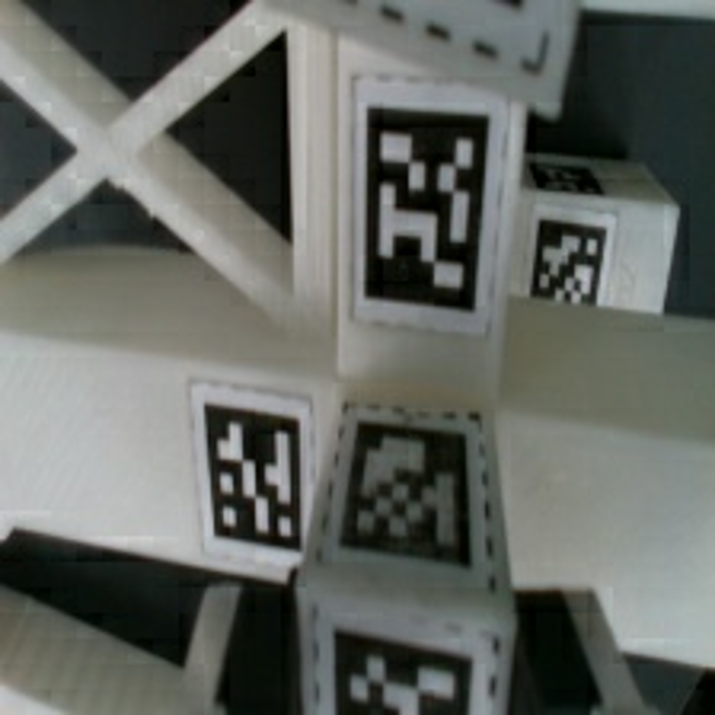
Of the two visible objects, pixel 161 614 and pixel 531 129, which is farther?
pixel 161 614

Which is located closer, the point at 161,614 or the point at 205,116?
the point at 205,116

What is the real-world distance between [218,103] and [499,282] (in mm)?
137

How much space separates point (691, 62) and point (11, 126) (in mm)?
248

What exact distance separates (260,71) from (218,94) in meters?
0.017

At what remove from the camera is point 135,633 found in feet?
0.863

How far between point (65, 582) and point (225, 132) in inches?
6.39

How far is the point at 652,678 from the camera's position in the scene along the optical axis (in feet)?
0.830

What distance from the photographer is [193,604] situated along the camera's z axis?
25.5 centimetres

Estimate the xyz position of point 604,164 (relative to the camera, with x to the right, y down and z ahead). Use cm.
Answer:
(8.6, -3.7, 17.9)

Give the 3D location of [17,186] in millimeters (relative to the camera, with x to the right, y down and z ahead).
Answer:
(-136, -37, 199)

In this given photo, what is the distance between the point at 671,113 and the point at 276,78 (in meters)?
0.141

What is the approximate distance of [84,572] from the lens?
9.95 inches

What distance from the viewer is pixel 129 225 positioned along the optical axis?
202 millimetres

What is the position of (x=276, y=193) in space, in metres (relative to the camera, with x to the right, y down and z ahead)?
(-0.033, -0.034, 0.193)

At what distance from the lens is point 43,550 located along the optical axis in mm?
249

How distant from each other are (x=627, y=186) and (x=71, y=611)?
27.6cm

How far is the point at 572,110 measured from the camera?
0.591 ft

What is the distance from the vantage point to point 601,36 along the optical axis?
173mm

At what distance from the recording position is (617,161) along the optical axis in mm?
182
